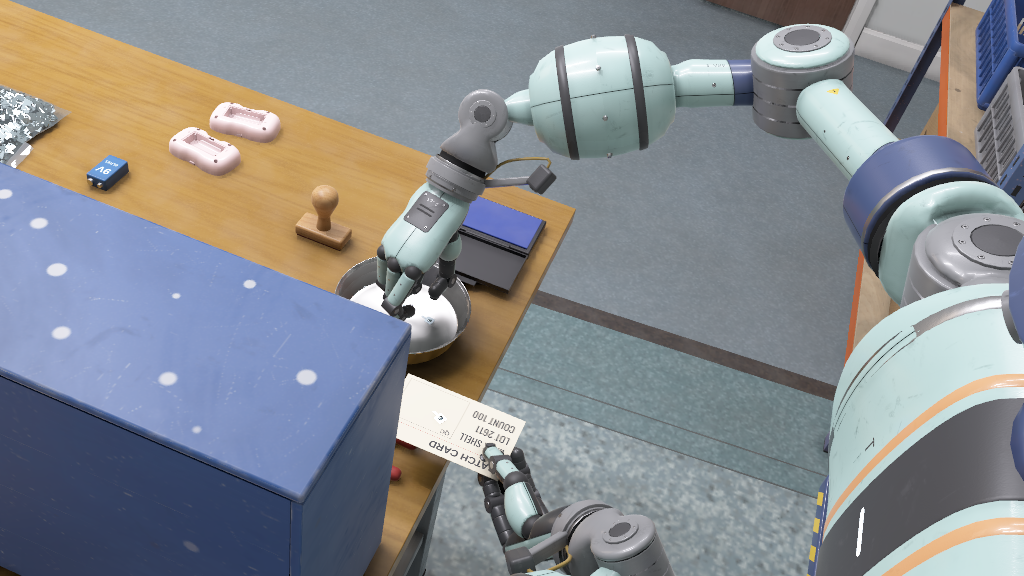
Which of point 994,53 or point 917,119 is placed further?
point 917,119

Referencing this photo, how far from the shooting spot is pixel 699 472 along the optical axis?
194.5 cm

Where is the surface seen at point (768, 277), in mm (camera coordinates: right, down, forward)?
(649, -27, 2415)

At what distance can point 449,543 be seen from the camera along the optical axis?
1.734m

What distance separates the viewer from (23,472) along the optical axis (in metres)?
0.673

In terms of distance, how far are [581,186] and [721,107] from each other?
676mm

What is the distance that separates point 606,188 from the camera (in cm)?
256.0

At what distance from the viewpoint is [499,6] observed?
3156 mm

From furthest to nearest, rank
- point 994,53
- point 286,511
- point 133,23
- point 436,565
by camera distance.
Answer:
point 133,23, point 994,53, point 436,565, point 286,511

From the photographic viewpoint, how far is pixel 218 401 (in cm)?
60.1

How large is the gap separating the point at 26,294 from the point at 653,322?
172.5cm

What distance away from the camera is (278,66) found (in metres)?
2.697

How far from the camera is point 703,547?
71.69 inches

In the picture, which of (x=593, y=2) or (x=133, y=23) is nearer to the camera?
(x=133, y=23)

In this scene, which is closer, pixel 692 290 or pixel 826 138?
pixel 826 138

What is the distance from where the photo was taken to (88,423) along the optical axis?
0.594 metres

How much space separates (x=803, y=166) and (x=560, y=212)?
68.57 inches

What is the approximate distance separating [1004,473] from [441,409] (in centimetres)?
57.6

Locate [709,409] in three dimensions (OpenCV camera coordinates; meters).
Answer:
(0.428, 0.263, 2.069)

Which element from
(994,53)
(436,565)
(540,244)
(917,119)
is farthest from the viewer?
(917,119)

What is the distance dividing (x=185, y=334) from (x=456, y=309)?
47.8cm

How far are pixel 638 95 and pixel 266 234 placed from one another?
0.486m

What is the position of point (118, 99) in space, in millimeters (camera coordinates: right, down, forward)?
(-525, -252, 1274)
